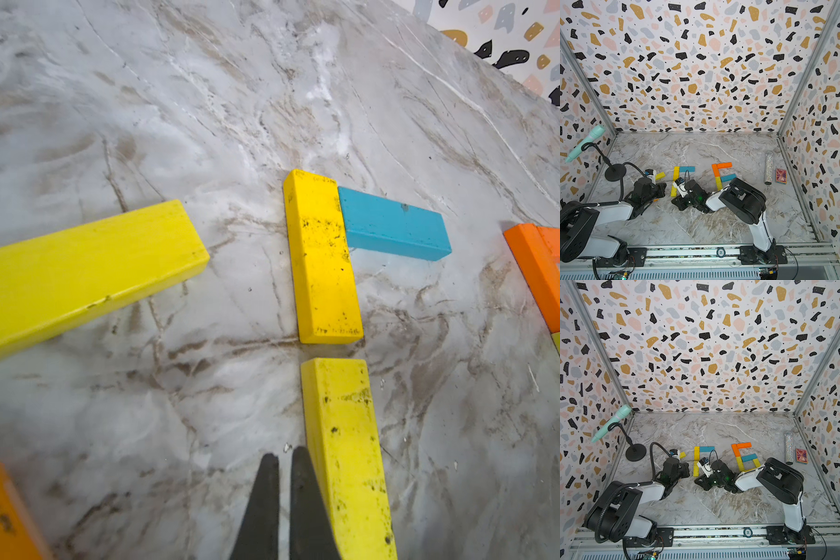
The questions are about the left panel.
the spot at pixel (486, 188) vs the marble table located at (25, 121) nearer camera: marble table located at (25, 121)
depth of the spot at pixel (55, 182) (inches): 5.2
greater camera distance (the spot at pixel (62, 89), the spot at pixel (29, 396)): spot at pixel (62, 89)
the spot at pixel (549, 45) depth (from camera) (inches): 18.9
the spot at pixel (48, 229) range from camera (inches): 4.9
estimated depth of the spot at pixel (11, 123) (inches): 5.2
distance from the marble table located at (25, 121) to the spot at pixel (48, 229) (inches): 1.9
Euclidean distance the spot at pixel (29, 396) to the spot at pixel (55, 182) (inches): 3.2
